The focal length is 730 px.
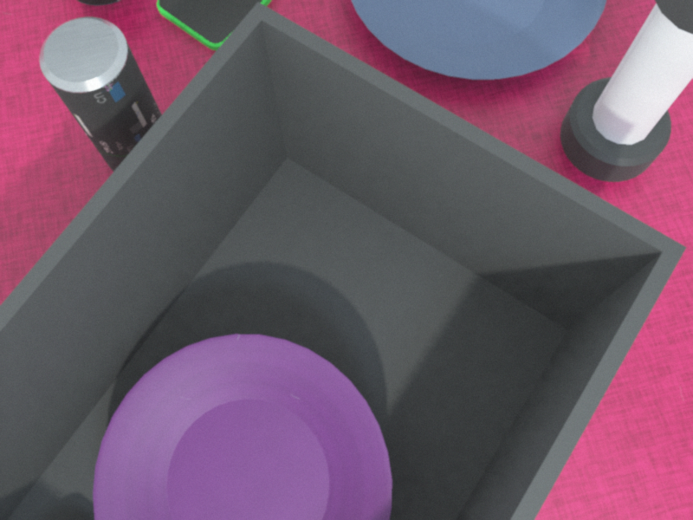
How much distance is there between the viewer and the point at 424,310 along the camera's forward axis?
20.54 inches

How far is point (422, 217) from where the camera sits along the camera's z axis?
0.502 m

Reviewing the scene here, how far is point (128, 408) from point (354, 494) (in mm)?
146

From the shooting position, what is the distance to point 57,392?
17.26 inches

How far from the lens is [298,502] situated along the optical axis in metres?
0.440

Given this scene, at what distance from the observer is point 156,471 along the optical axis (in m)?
0.450

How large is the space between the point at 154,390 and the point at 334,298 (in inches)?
5.64

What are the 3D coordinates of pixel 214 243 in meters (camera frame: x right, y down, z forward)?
(-0.095, -0.012, 0.528)

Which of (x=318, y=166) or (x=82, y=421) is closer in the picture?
(x=82, y=421)

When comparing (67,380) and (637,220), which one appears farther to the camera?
(67,380)

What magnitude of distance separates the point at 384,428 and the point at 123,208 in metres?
0.229

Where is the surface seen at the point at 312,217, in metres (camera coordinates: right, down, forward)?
(-0.025, -0.032, 0.545)

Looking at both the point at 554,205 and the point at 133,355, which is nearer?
the point at 554,205

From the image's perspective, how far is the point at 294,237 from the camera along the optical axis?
1.772ft

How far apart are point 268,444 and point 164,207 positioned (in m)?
0.156

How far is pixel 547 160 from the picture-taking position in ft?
1.844

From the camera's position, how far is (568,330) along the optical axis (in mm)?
509
